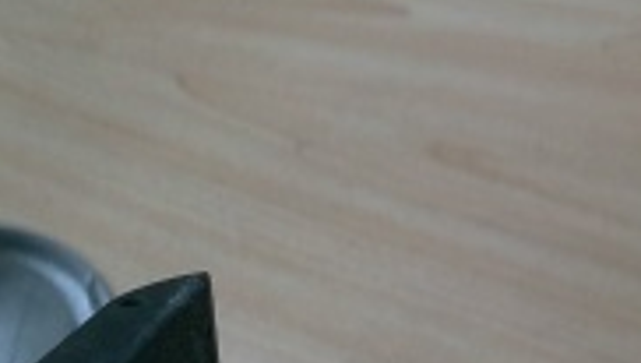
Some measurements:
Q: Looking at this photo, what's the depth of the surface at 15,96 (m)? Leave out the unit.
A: 0.271
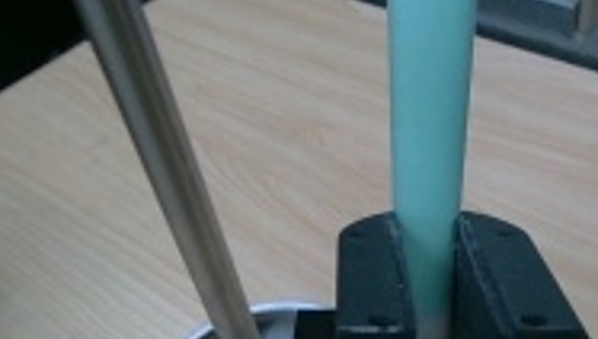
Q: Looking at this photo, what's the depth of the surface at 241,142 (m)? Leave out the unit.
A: 0.568
